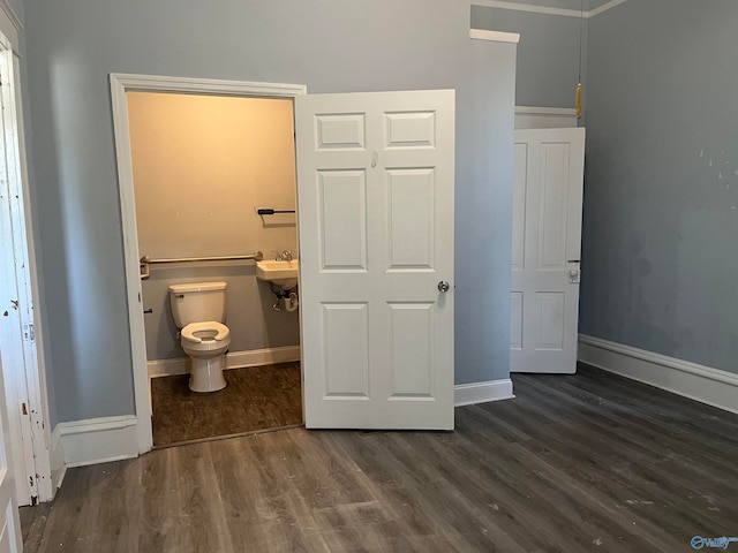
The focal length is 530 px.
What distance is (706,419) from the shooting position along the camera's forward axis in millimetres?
3404

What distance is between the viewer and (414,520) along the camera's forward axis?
7.68ft

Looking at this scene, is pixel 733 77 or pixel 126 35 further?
pixel 733 77

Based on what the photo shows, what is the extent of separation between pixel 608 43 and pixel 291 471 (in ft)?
13.5

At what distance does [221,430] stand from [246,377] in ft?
3.79

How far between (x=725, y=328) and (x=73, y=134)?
13.6 ft

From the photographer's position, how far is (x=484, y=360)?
3775 mm

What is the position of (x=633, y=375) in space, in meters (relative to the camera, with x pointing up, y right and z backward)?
(-0.79, 2.13, -4.25)

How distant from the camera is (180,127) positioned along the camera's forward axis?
4348 mm

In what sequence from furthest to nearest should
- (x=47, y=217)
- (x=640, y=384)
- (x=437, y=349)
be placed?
(x=640, y=384) > (x=437, y=349) > (x=47, y=217)

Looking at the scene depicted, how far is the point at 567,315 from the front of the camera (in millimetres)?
4344

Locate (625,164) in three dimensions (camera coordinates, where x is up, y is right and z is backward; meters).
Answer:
(0.91, 2.07, -4.25)

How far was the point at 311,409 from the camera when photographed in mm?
3275

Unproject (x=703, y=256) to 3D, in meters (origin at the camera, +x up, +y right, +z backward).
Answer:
(0.14, 2.33, -3.68)

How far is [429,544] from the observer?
85.1 inches

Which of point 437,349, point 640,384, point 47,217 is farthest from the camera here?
point 640,384

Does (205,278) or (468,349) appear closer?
(468,349)

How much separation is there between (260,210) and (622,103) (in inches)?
124

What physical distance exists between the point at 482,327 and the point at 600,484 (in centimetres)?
134

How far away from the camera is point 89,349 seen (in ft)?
9.37

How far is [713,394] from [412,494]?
7.99 ft

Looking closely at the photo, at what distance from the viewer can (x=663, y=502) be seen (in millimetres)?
2449

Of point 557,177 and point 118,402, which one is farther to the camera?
point 557,177
